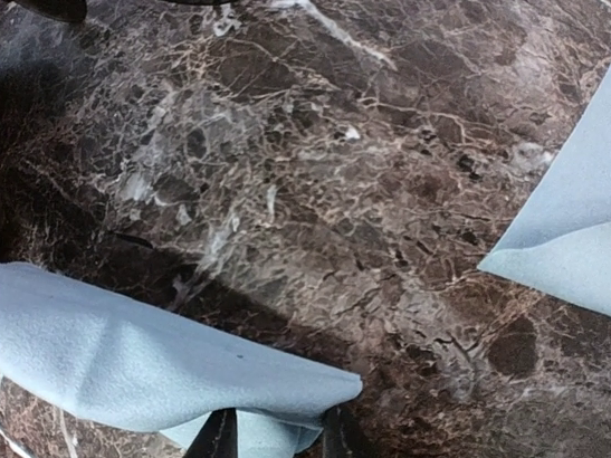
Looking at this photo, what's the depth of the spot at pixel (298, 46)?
0.119 metres.
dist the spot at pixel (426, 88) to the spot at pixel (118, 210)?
0.113 metres.
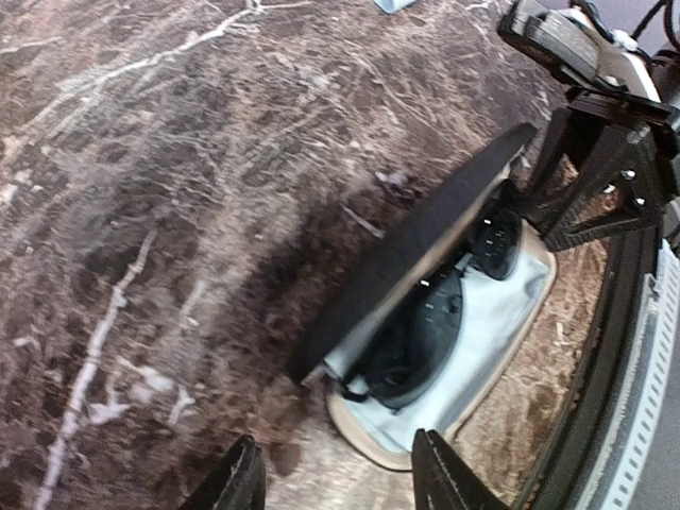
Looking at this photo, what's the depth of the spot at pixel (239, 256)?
0.167 metres.
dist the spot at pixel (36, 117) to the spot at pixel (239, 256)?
0.162 metres.
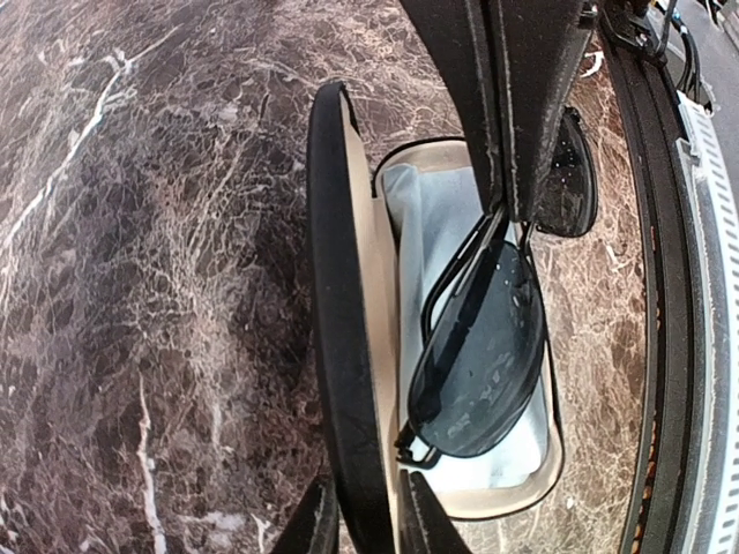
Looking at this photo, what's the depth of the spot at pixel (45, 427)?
0.133 metres.
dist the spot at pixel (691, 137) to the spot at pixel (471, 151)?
0.282 metres.
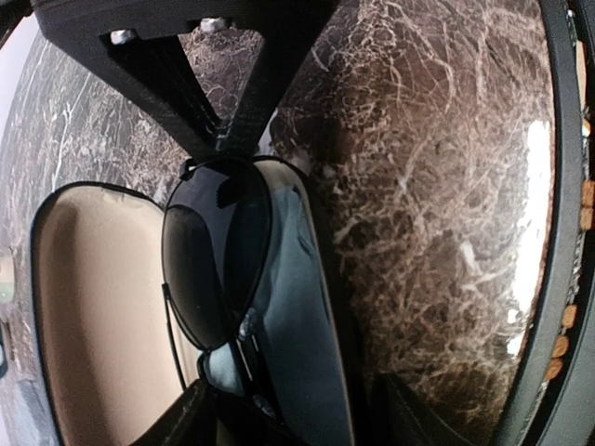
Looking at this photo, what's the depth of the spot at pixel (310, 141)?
0.117 metres.
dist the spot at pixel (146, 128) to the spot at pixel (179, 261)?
0.098 metres.
